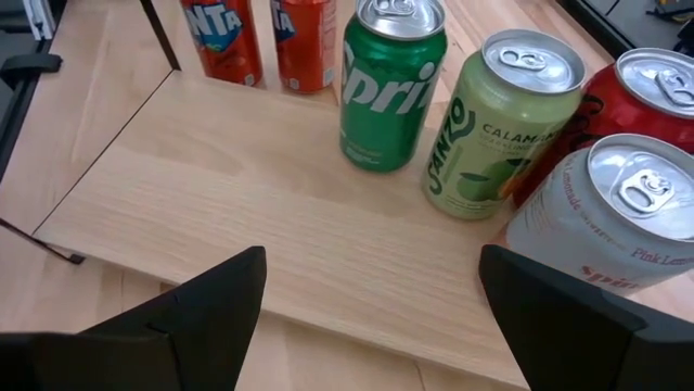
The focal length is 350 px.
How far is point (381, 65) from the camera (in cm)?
20.5
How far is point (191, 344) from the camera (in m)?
0.07
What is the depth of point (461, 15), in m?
0.54
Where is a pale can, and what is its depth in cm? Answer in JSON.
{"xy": [614, 217], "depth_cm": 13.8}
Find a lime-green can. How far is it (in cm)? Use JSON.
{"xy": [502, 123], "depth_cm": 18.8}
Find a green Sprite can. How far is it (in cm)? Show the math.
Pixel: (387, 84)
Edges: (342, 84), (435, 87)
Size in pixels = √((435 - 342)² + (87 - 84)²) = 93 px
Physical size ≈ 6.1 cm
Depth = focal length × physical size / size in pixels = 350 × 6.1 / 93 = 23.0 cm
